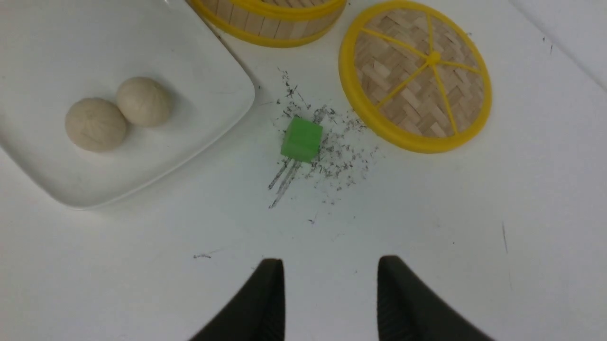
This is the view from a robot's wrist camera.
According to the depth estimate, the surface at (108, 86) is 45.2 cm from the camera.
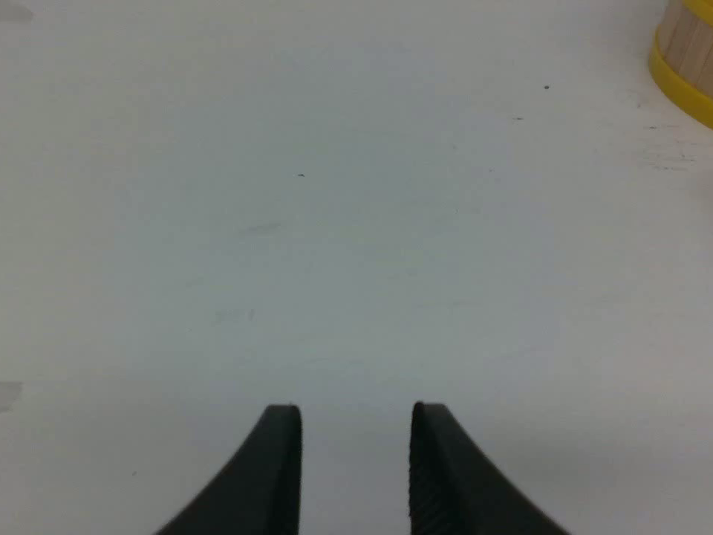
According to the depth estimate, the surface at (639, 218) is 35.2 cm from the camera.
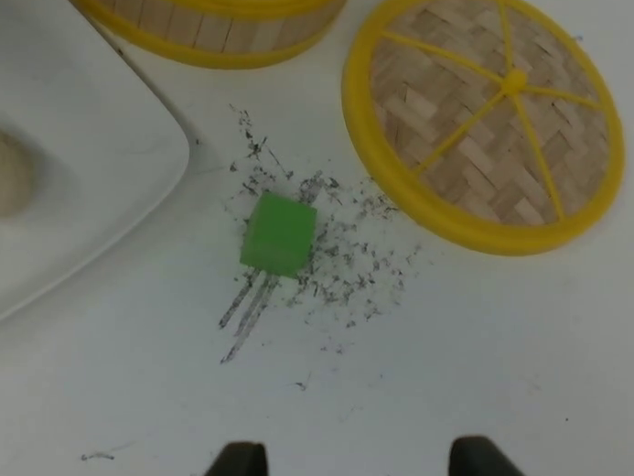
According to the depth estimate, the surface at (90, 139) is 51.2 cm from the camera.
